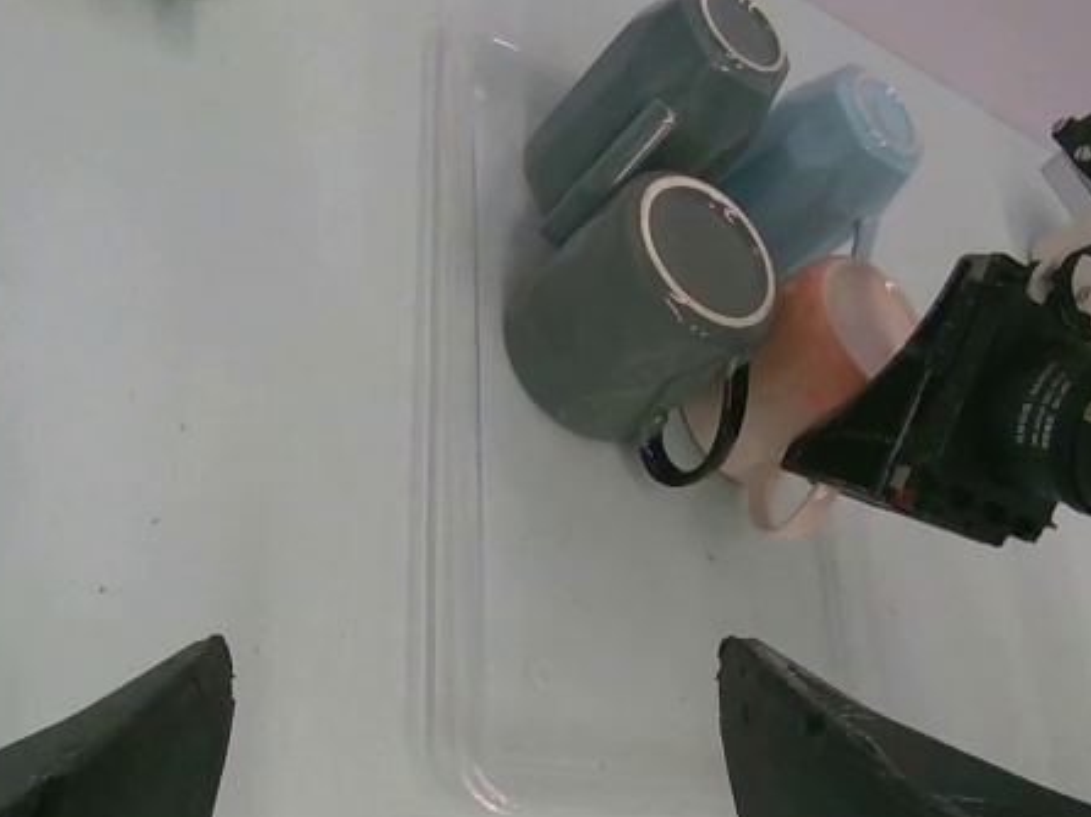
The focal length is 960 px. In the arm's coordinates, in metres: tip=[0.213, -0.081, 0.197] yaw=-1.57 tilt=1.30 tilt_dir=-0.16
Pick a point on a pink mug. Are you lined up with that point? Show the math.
Pink mug: at (847, 319)
Where the gripper would land, going straight down: (185, 794)
Gap right in the picture ≈ 0.243 m
Gap up in the picture ≈ 0.207 m
Picture right, in the arm's axes = (cos(yaw), sin(yaw)) = (cos(-1.57), sin(-1.57)) = (0.001, -1.000)
Picture up, in the arm's axes = (-sin(yaw), cos(yaw)) = (1.000, 0.001)
Move = gap right * picture right + gap up * picture up = 0.243 * (0.001, -1.000) + 0.207 * (1.000, 0.001) = (0.207, -0.243) m
Target = tip + move = (0.213, -0.081) + (0.207, -0.243) = (0.420, -0.324) m
Distance to move = sqrt(0.207^2 + (-0.243)^2) = 0.319 m
Lined up (within 0.02 m)? 0.319 >= 0.02, so no
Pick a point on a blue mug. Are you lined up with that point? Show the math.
Blue mug: at (835, 150)
Where the gripper would land, going straight down: (185, 794)
Gap right in the picture ≈ 0.245 m
Gap up in the picture ≈ 0.297 m
Picture right, in the arm's axes = (cos(yaw), sin(yaw)) = (cos(-1.57), sin(-1.57)) = (0.001, -1.000)
Picture up, in the arm's axes = (-sin(yaw), cos(yaw)) = (1.000, 0.001)
Move = gap right * picture right + gap up * picture up = 0.245 * (0.001, -1.000) + 0.297 * (1.000, 0.001) = (0.297, -0.245) m
Target = tip + move = (0.213, -0.081) + (0.297, -0.245) = (0.510, -0.326) m
Distance to move = sqrt(0.297^2 + (-0.245)^2) = 0.385 m
Lined up (within 0.02 m)? 0.385 >= 0.02, so no
